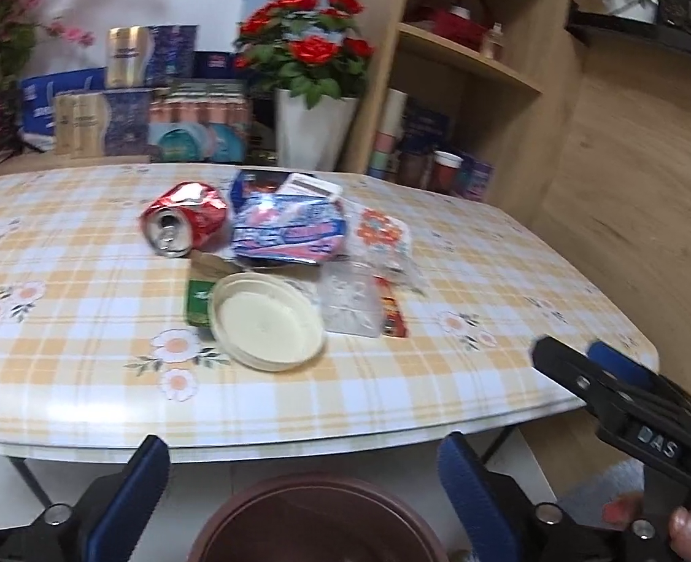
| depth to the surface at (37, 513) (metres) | 0.418 |
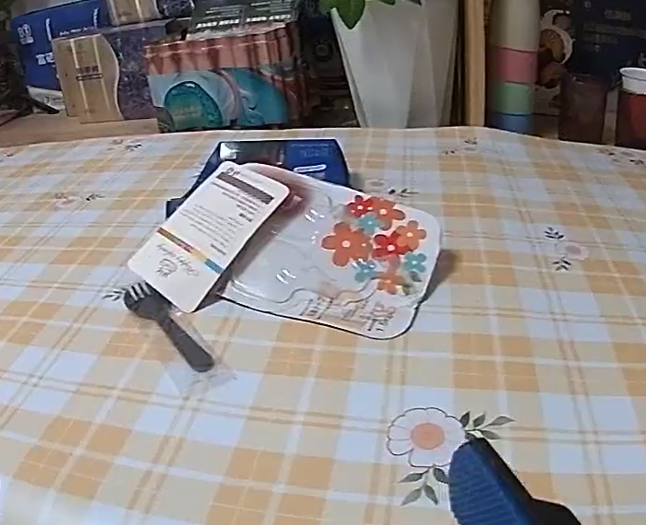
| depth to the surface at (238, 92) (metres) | 0.708 |
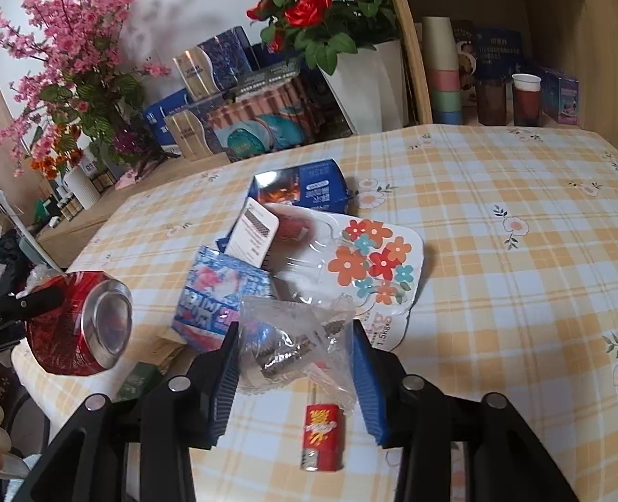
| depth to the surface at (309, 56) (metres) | 0.389 |
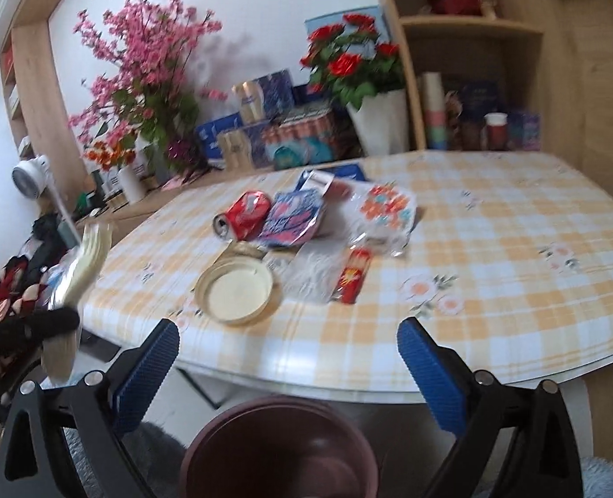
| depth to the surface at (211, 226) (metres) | 0.525 |
